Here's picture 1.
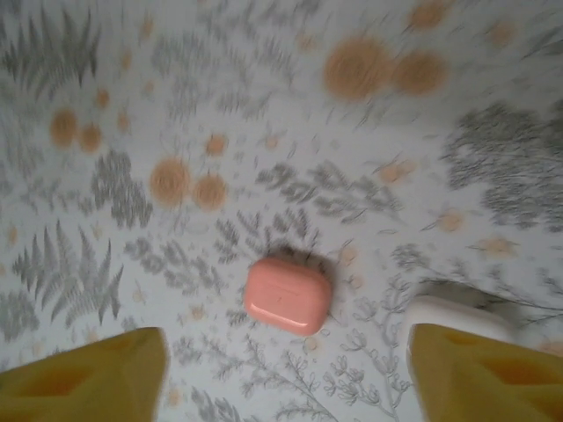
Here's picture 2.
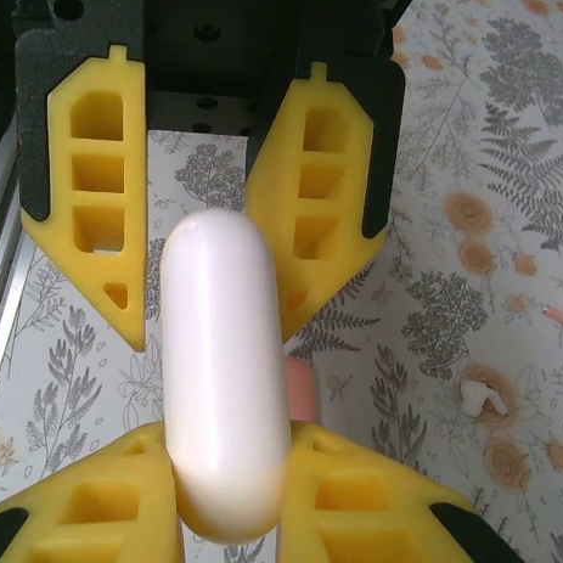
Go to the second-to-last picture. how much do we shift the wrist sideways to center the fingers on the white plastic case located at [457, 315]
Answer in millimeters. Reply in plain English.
98 mm right to line up with the white plastic case located at [457, 315].
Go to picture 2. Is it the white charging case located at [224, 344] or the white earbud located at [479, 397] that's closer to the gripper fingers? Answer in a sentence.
The white charging case is the nearer one.
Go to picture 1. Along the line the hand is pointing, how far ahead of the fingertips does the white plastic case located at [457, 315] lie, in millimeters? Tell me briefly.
About 80 mm.
